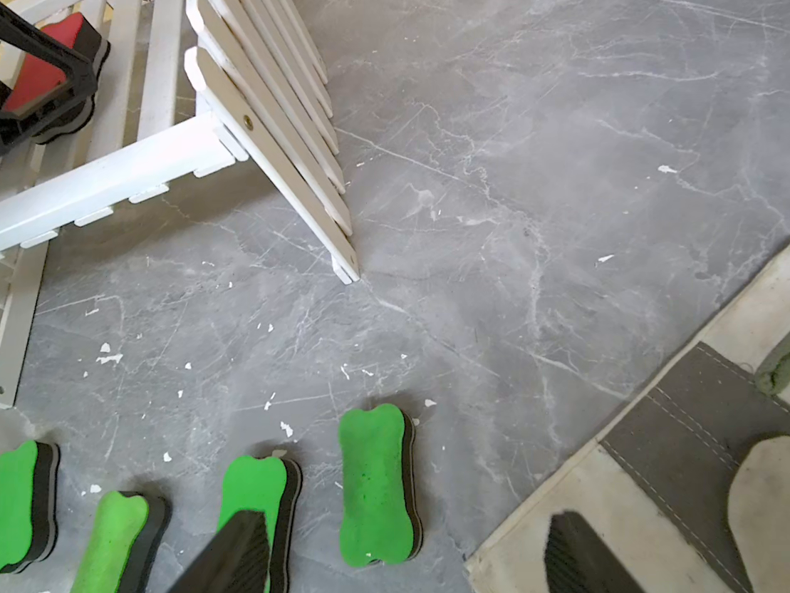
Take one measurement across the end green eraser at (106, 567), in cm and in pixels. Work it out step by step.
Physical size ≈ 3.7 cm
Edges: (82, 559), (144, 580)
Size in the image = sqrt((144 - 82)^2 + (580 - 559)^2) = 65 px
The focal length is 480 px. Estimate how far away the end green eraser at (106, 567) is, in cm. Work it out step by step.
Depth = focal length * physical size / size in the image = 480 * 3.7 / 65 = 27.3 cm
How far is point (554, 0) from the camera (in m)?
0.39
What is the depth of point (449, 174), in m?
0.34
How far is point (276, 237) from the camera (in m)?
0.36
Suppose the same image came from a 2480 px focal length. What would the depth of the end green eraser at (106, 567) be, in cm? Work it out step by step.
Depth = focal length * physical size / size in the image = 2480 * 3.7 / 65 = 141.2 cm
